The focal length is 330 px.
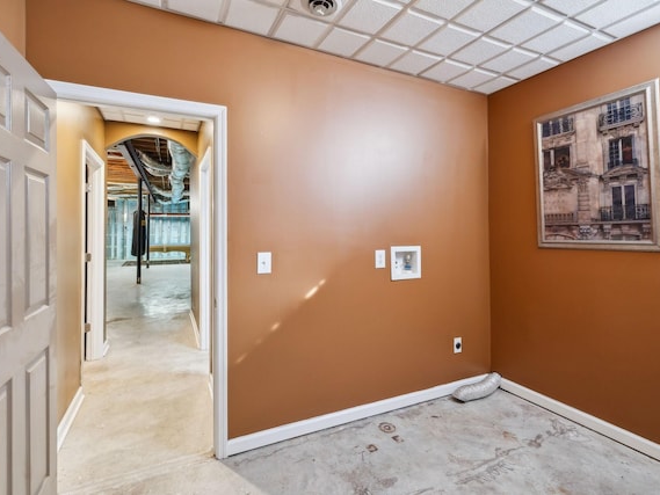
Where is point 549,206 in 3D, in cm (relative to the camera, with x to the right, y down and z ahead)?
(166, -31, 258)

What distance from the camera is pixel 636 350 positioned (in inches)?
85.0

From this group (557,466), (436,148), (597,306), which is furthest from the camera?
(436,148)

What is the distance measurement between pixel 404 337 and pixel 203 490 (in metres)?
1.65

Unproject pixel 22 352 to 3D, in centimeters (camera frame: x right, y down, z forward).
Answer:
(-121, 41, 124)

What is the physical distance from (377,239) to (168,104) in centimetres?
161

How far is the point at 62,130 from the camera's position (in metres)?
2.15

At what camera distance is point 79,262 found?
270 centimetres

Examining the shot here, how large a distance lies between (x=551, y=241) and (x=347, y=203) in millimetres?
1589

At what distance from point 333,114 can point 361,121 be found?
23 centimetres

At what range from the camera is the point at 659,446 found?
6.70 feet

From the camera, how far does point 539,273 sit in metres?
2.67

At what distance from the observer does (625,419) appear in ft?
7.21

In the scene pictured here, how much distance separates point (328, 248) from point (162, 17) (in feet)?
5.45

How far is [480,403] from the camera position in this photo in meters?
2.69

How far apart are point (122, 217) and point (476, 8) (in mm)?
15843

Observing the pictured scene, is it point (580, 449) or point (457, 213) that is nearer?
point (580, 449)

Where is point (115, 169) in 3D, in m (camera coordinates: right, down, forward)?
(-4.89, -1.77, 7.30)

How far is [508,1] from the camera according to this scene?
1.79 m

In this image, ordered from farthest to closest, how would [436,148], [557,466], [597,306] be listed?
[436,148], [597,306], [557,466]

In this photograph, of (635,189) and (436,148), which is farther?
(436,148)

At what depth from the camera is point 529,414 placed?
253cm

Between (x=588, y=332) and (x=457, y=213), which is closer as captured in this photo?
(x=588, y=332)
